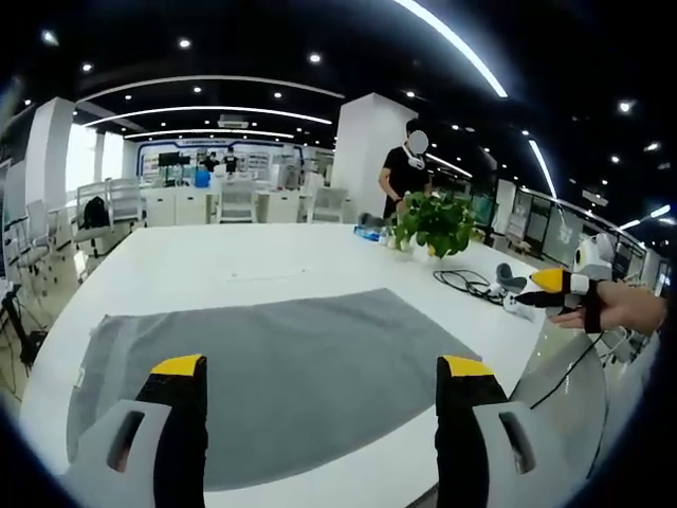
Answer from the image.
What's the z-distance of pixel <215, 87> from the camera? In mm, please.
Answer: 3058mm
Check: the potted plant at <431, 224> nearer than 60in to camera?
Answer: yes
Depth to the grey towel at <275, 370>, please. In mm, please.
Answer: 301mm
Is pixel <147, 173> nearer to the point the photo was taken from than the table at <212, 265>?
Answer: no
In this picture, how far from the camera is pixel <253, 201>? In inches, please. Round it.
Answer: 105in
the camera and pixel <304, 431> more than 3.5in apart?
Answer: yes
